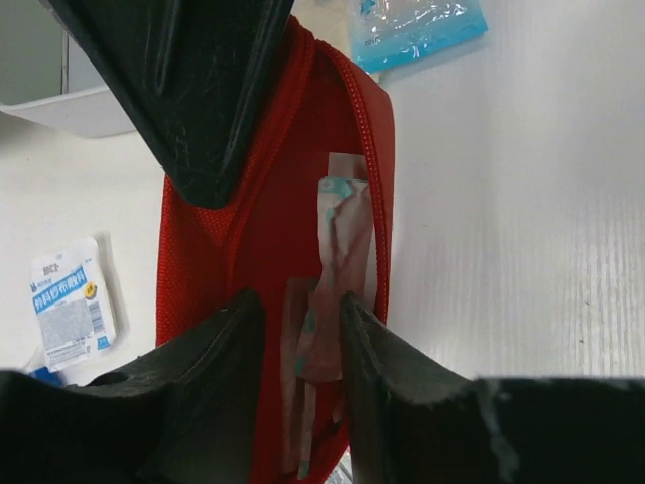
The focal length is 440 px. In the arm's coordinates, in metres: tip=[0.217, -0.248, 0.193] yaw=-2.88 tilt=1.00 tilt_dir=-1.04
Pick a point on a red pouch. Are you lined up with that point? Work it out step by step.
Red pouch: at (243, 246)
Where the gripper would land, going straight down: (303, 294)
Gap right in the image ≈ -0.012 m
Gap up in the image ≈ 0.016 m
Image right, in the arm's axes = (cos(yaw), sin(yaw)) = (cos(-2.88), sin(-2.88)) = (-0.966, -0.259)
Image up, in the arm's axes = (-sin(yaw), cos(yaw)) = (0.259, -0.966)
Move = gap right × image right + gap up × image up = -0.012 × (-0.966, -0.259) + 0.016 × (0.259, -0.966) = (0.016, -0.012) m
Target = tip + move = (0.217, -0.248) + (0.016, -0.012) = (0.233, -0.260) m
Length of the move = √(0.016² + (-0.012)²) = 0.02000 m
Lined up (within 0.02 m)? 0.02000 ≥ 0.02, so no
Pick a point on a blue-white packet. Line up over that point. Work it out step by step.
Blue-white packet: at (400, 29)
Where the gripper would land, going straight down: (303, 294)
Gap right in the image ≈ -0.001 m
Gap up in the image ≈ 0.185 m
Image right, in the arm's axes = (cos(yaw), sin(yaw)) = (cos(-2.88), sin(-2.88)) = (-0.966, -0.259)
Image up, in the arm's axes = (-sin(yaw), cos(yaw)) = (0.259, -0.966)
Move = gap right × image right + gap up × image up = -0.001 × (-0.966, -0.259) + 0.185 × (0.259, -0.966) = (0.049, -0.178) m
Target = tip + move = (0.217, -0.248) + (0.049, -0.178) = (0.266, -0.426) m
Length of the move = √(0.049² + (-0.178)²) = 0.185 m
Already lined up (within 0.02 m)? 0.185 ≥ 0.02, so no
